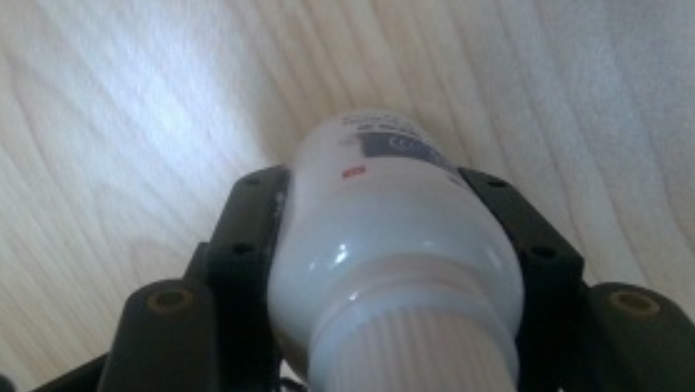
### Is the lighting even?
No, there is a bright patch at the upper left while other areas are dimmer.

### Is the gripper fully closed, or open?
Open

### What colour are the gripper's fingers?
The gripper's fingers are black.

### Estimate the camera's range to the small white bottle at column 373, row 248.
6.9 centimeters

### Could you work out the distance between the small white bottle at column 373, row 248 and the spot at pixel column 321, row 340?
1.3 centimeters

